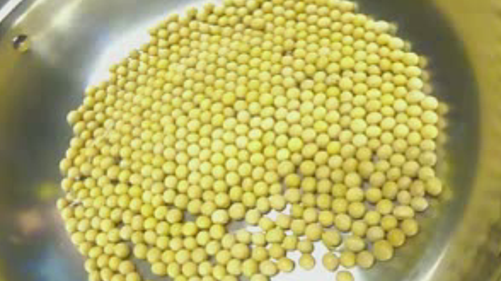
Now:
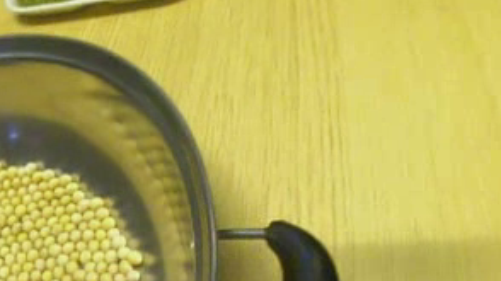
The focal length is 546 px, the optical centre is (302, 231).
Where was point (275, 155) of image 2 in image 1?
out of view
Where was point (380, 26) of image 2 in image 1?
out of view
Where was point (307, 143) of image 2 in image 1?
out of view
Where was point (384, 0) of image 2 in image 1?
out of view
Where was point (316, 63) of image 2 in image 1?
out of view
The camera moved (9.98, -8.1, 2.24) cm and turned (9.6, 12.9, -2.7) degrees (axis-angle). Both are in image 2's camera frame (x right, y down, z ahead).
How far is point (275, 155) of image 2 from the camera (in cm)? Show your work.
Match in image 1: out of view, so can't triangulate
Depth ≈ 27.3 cm
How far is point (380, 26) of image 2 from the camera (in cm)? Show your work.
Match in image 1: out of view, so can't triangulate
Depth ≈ 32.6 cm
